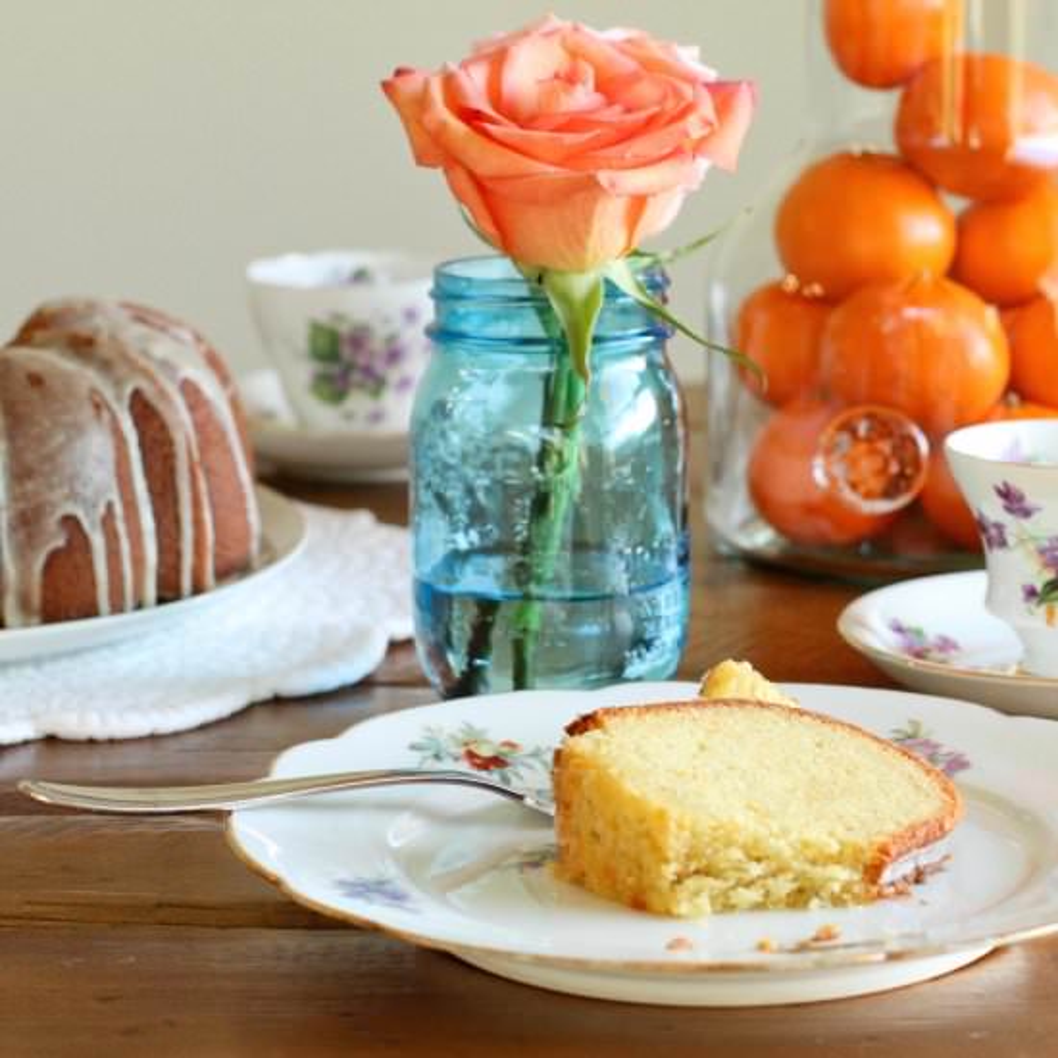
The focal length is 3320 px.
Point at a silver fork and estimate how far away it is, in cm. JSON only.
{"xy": [254, 791], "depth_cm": 82.1}
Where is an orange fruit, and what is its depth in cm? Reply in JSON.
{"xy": [916, 352], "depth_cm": 108.0}
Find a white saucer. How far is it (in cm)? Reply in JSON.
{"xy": [327, 453], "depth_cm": 129.3}
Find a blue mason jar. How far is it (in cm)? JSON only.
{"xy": [547, 493], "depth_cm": 94.3}
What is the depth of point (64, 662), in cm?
102.8
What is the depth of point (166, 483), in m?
1.058
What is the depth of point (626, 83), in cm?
89.9
